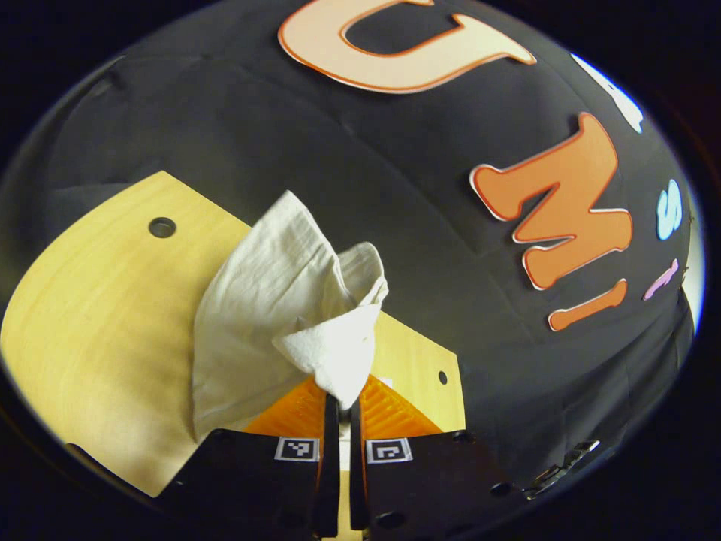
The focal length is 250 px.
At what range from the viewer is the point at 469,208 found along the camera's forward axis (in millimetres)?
365

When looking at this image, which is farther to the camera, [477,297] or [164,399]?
[477,297]

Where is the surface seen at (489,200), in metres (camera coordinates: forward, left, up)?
(0.345, -0.216, 0.133)

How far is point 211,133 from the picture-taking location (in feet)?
0.924

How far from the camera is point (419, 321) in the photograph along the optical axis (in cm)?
65.5

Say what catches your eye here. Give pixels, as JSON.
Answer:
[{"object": "trousers", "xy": [273, 315]}]

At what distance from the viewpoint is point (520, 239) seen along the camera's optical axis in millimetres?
383

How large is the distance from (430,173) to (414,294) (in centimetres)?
32.5

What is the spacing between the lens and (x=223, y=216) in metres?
0.453

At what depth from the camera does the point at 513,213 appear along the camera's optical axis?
1.147ft

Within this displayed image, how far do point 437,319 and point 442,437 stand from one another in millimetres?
608

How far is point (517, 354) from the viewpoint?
716mm

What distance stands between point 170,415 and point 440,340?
74.9cm

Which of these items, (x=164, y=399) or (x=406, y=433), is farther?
(x=164, y=399)

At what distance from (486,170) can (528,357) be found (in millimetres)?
828

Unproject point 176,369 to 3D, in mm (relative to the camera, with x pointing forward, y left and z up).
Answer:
(228, 248, -153)

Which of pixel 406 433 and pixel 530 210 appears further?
pixel 530 210

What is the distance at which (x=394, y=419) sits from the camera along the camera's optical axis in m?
0.084
